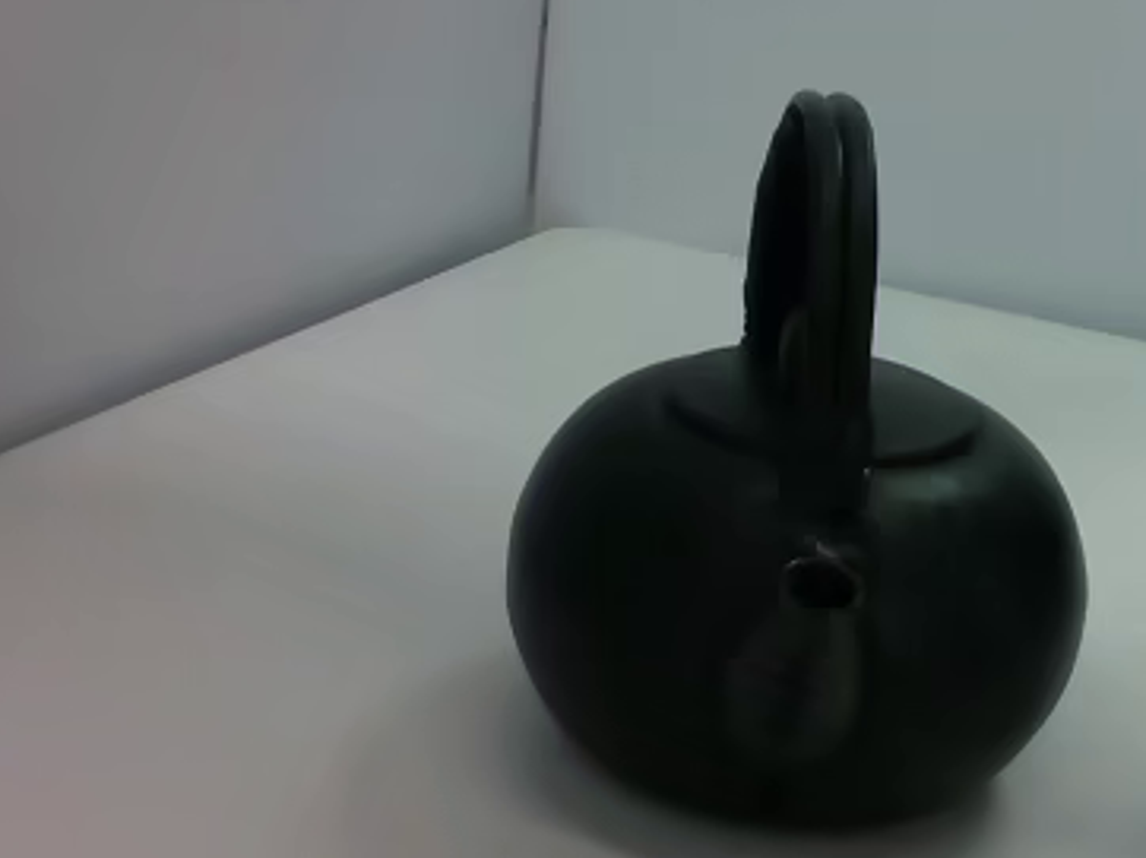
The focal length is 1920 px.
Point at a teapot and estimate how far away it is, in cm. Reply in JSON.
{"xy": [799, 587], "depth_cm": 38.3}
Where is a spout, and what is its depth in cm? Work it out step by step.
Location: (799, 672)
Edges: (739, 658), (860, 662)
Size in the image = √((860 - 739)² + (662 - 658)²) = 121 px
Actual size ≈ 2.4 cm
Depth = focal length × actual size / size in the image = 1920 × 2.4 / 121 = 38.1 cm
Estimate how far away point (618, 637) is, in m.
0.404
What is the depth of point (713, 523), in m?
0.396
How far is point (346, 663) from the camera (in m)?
0.479
